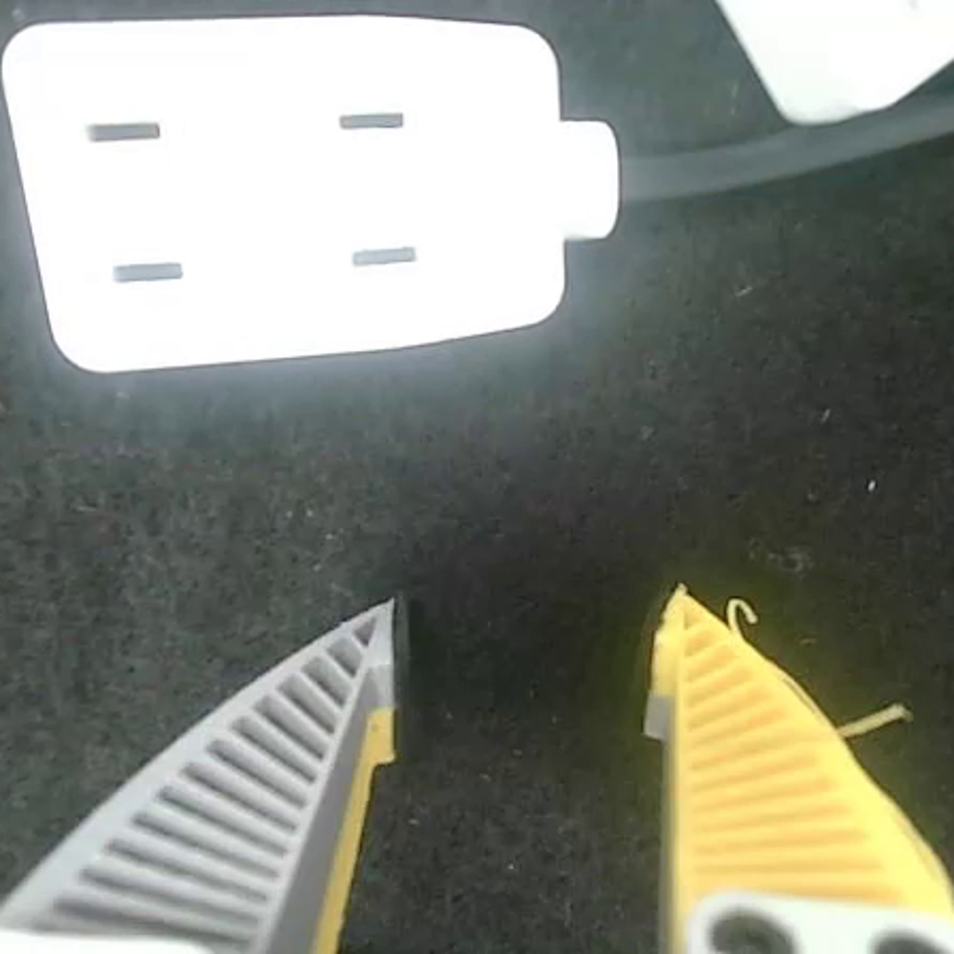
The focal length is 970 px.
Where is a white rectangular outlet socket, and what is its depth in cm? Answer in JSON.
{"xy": [299, 179], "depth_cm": 8.7}
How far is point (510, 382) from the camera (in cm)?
11.4
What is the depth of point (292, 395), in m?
0.112
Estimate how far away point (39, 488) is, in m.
0.114
